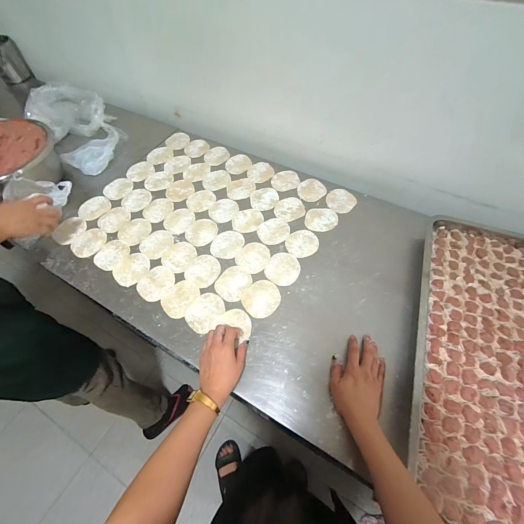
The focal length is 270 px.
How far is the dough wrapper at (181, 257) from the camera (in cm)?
66.1
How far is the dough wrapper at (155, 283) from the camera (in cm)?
62.4
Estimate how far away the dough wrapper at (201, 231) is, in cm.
70.4
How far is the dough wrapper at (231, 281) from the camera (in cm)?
61.5
